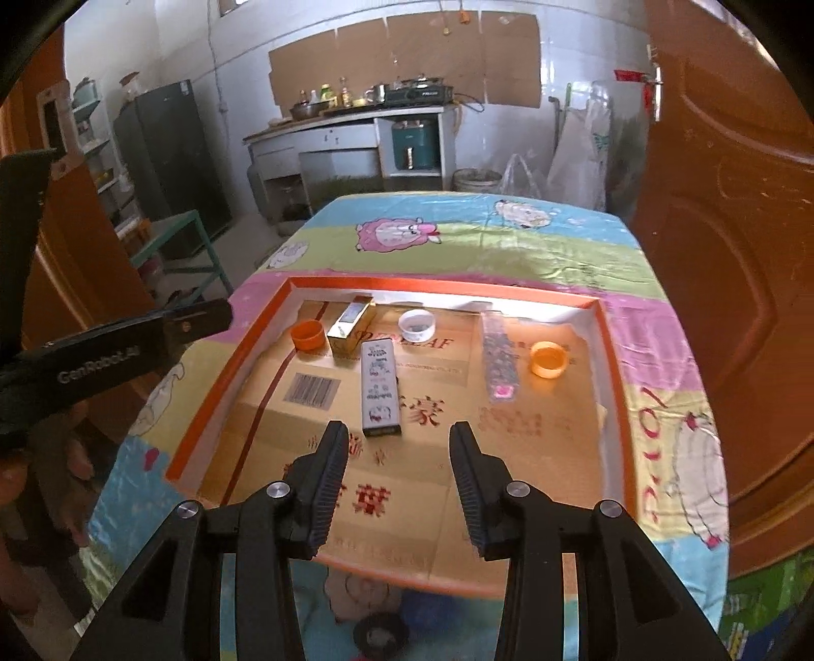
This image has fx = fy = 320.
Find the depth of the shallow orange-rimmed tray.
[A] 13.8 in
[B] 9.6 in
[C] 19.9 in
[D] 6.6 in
B
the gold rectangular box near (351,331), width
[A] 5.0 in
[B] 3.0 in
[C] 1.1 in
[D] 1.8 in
C
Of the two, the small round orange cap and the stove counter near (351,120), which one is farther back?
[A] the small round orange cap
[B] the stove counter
B
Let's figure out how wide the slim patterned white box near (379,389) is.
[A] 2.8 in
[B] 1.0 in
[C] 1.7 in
B
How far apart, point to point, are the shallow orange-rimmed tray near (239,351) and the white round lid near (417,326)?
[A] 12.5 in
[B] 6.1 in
B
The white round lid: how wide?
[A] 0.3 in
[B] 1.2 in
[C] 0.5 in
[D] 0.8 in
B
